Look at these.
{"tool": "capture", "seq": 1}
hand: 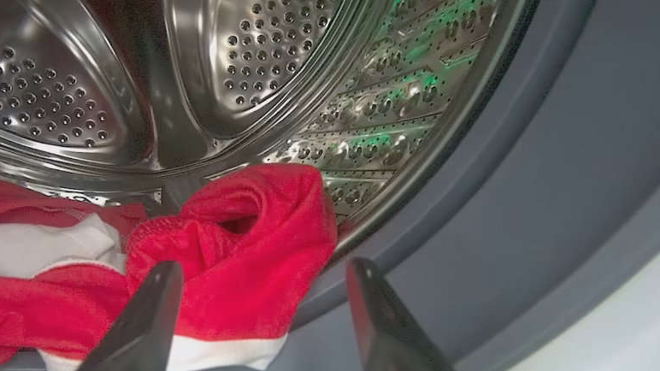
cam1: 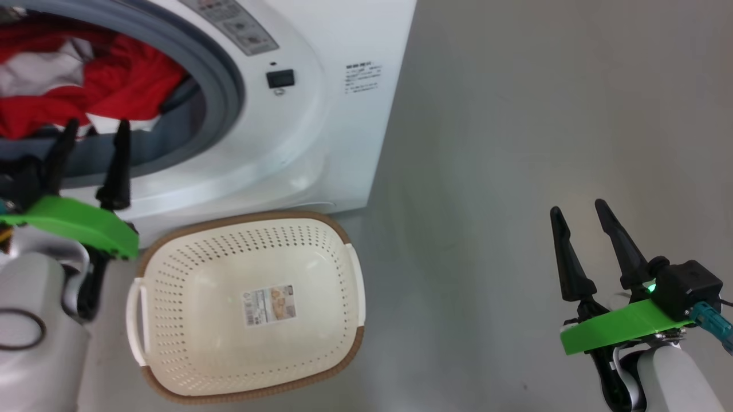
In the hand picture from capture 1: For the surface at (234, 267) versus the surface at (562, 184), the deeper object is the surface at (234, 267).
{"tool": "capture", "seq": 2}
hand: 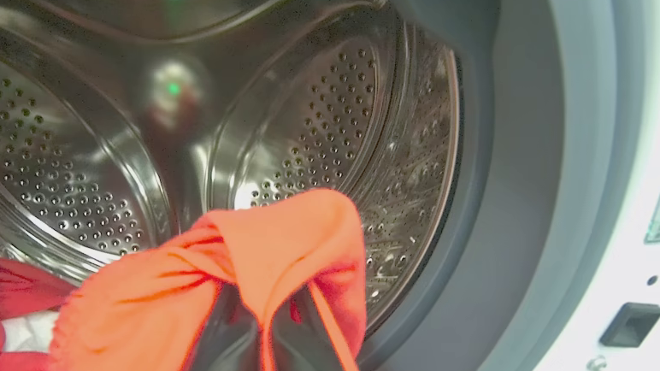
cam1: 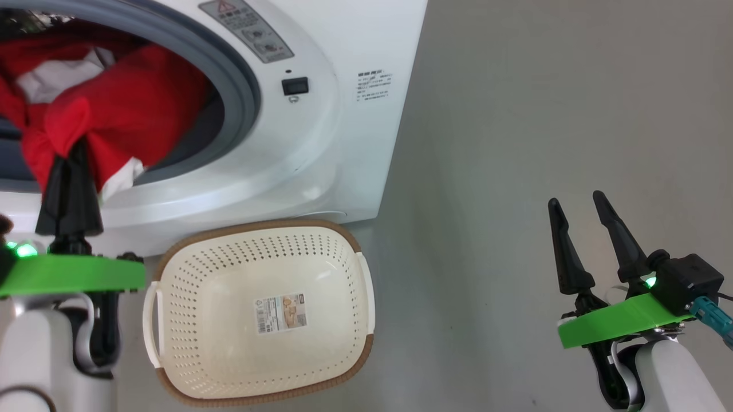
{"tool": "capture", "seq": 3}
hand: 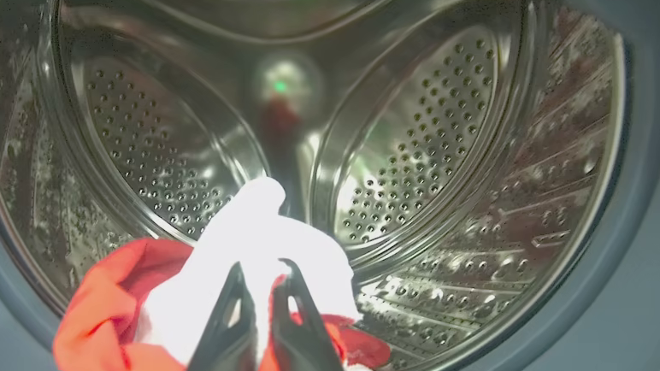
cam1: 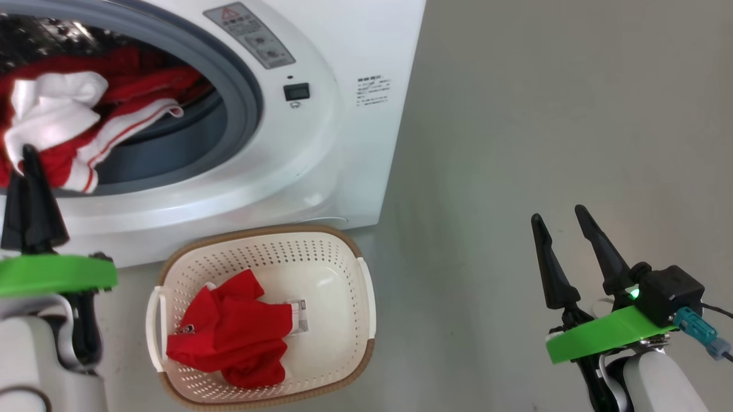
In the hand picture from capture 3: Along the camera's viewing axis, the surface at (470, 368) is 234 millimetres out.
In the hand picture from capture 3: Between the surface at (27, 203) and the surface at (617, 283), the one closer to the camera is the surface at (617, 283).
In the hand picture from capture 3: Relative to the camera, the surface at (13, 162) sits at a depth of 217 millimetres.
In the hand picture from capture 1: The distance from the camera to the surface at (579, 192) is 128 millimetres.
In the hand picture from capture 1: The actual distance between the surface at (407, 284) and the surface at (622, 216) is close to 80 millimetres.
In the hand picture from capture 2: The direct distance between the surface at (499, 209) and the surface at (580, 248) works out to 30 millimetres.
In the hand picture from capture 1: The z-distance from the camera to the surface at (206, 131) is 437 millimetres.
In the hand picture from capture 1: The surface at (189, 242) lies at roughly 189 millimetres from the camera.
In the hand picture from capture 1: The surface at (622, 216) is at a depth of 115 millimetres.
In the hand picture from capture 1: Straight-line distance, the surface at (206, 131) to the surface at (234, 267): 288 millimetres.
